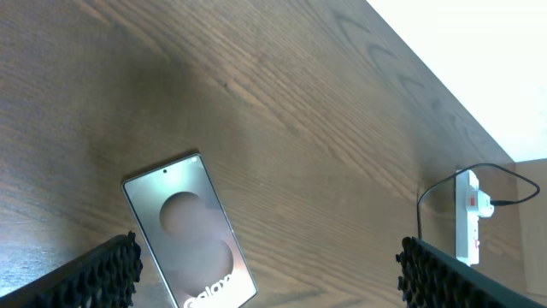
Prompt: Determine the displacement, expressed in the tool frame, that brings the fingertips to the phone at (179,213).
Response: 0.093 meters to the left, 0.098 meters down and 0.146 meters forward

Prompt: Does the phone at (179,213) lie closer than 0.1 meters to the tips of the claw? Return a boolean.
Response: false

